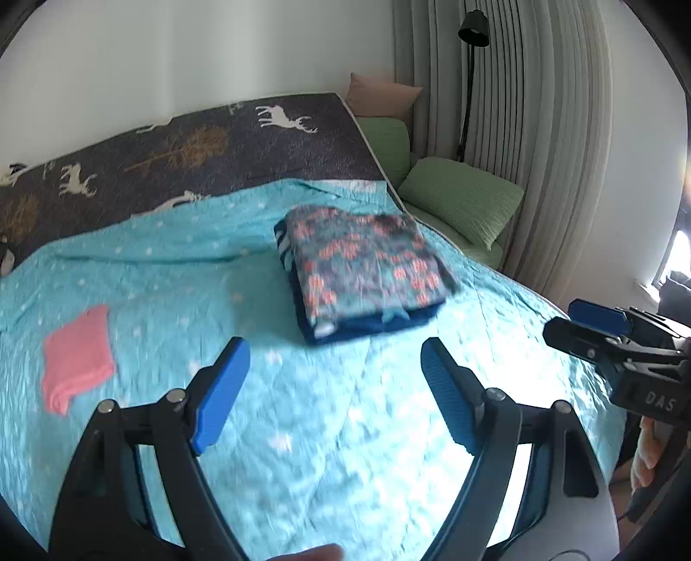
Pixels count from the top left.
> Please identify which of point (x=428, y=100) and point (x=245, y=425) is nearest the camera.
point (x=245, y=425)
> what is distance of point (x=438, y=126) to the camera
In cm, please.
116.8 cm
> Tell me how far into the scene point (x=129, y=344) sits, measured from the camera. In cm, please.
32.3 cm
> Where along the depth axis is point (x=270, y=257), counting from the camera (cm)?
55.9 cm
> Please report the distance between the lens and point (x=293, y=432). In cm, please.
24.3 cm
> what depth is point (x=483, y=218) at
In cm, please.
86.1 cm
> Tell me the distance between point (x=270, y=257) and point (x=245, y=425). In cm, please.
37.5 cm
